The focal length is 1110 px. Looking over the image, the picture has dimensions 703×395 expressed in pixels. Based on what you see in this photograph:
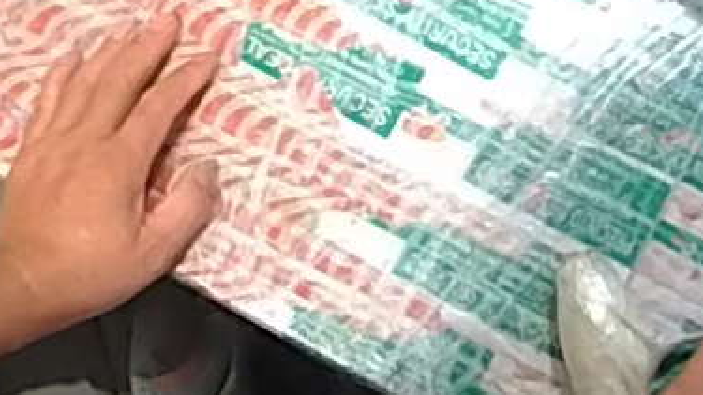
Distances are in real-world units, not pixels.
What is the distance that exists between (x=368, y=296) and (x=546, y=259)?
10.4 centimetres

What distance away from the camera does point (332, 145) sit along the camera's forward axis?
649 mm

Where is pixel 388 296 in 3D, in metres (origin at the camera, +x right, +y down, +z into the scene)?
(0.022, 0.056, 0.628)

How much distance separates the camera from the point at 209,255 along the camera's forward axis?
639mm

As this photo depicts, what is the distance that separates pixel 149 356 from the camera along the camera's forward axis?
0.955 metres

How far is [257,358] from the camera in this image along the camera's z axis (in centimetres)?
127.4

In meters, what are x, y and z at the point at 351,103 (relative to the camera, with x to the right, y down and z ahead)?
(0.000, -0.055, 0.652)

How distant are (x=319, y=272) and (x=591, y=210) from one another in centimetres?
16.0

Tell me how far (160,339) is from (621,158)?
1.547 ft

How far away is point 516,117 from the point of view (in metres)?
0.645

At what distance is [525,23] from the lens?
0.654 m

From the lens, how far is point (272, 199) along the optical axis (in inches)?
25.44

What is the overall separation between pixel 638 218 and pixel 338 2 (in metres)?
0.220

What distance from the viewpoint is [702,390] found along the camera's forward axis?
0.575m

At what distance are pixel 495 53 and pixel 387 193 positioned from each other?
0.351ft

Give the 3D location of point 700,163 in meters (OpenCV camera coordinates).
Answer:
(0.203, -0.020, 0.633)

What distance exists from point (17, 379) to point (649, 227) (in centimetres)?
36.3

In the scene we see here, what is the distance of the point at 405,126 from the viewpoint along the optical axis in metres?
0.647
